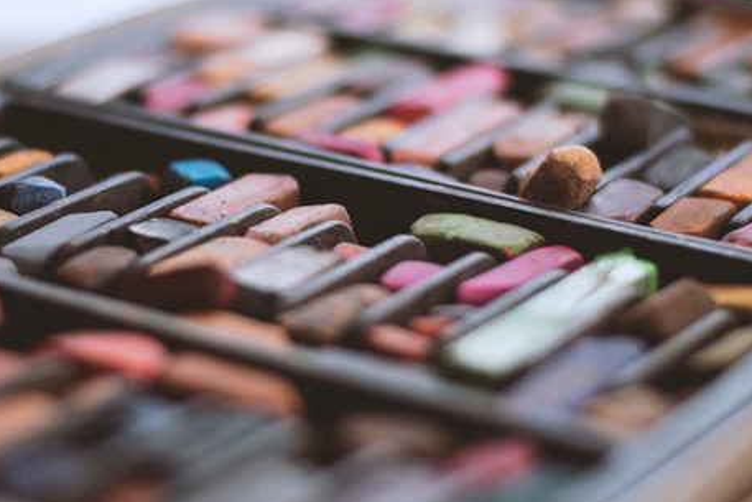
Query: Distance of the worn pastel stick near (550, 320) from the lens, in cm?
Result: 52.2 centimetres.
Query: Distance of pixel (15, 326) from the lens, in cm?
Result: 53.0 centimetres.
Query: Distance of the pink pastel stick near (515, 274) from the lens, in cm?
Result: 54.6 centimetres.
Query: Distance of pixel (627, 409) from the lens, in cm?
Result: 48.7 centimetres.
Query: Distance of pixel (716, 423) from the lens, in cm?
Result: 46.9 centimetres.
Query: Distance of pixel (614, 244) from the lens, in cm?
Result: 56.3 centimetres.
